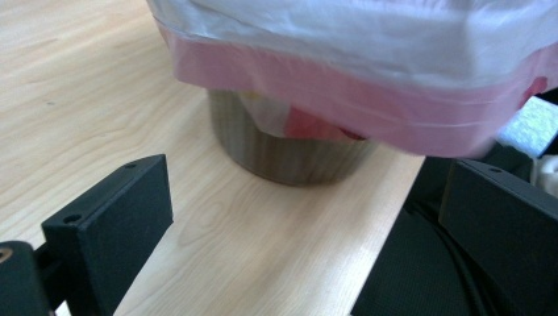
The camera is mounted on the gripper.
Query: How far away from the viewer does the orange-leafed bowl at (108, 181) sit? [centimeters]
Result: Not in view.
